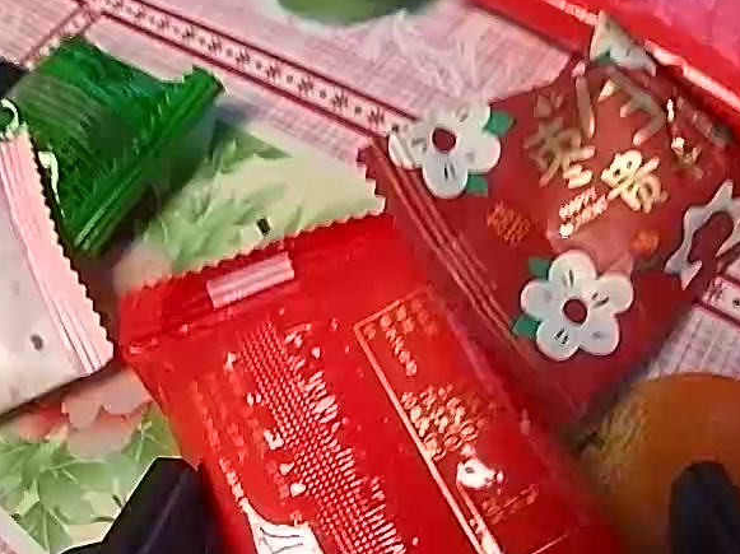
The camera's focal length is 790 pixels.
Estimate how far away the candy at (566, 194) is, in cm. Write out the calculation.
Physical size: about 4.7 cm
Endpoints: (490, 103), (673, 322)
Size in pixels = sqrt((673 - 490)^2 + (322 - 103)^2) = 285 px
Distance = focal length * physical size / size in pixels = 790 * 4.7 / 285 = 13.0 cm
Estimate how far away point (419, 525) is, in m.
0.095
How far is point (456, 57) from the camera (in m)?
0.164
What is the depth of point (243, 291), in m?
0.112
